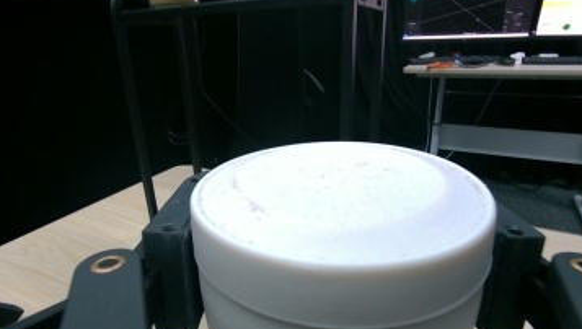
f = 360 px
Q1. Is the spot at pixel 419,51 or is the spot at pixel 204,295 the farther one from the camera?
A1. the spot at pixel 419,51

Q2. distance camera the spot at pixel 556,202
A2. ~6.2 feet

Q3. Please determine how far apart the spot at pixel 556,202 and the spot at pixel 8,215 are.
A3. ~8.1 feet

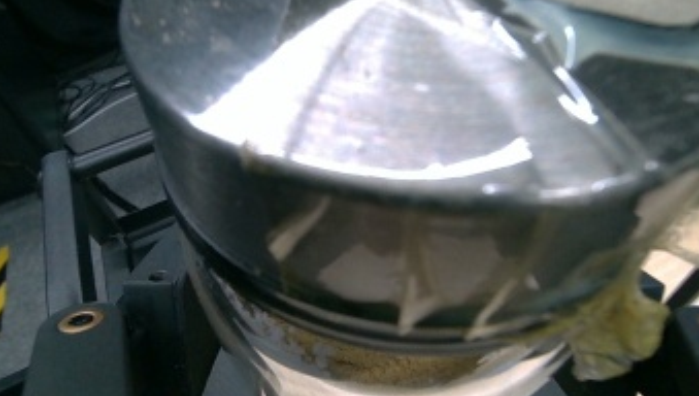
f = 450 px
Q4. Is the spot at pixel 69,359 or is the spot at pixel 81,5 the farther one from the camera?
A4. the spot at pixel 81,5

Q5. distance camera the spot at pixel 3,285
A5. ~4.2 feet

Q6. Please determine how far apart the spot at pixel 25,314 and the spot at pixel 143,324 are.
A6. ~4.8 feet

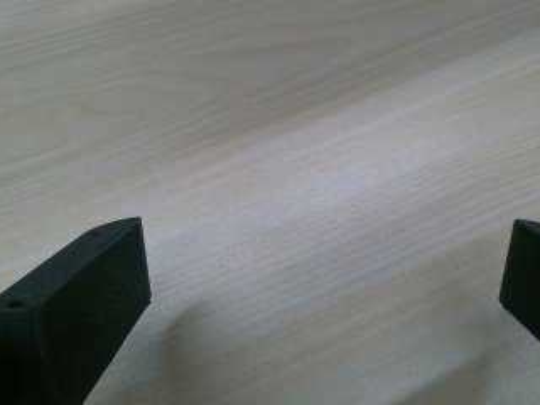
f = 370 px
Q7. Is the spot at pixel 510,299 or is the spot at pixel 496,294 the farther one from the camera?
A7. the spot at pixel 496,294

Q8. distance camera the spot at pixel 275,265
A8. ~0.5 feet

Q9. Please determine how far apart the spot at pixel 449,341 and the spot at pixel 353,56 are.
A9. ~0.5 feet

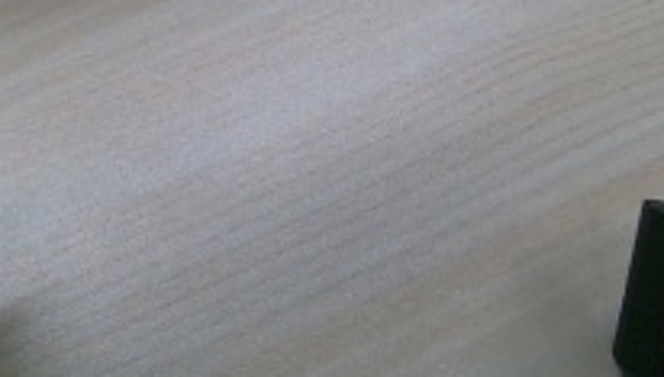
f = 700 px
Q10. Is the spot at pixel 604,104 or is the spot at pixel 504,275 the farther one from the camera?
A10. the spot at pixel 604,104

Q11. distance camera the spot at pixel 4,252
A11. ~0.4 feet

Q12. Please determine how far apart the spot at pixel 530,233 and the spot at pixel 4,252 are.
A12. ~0.3 feet

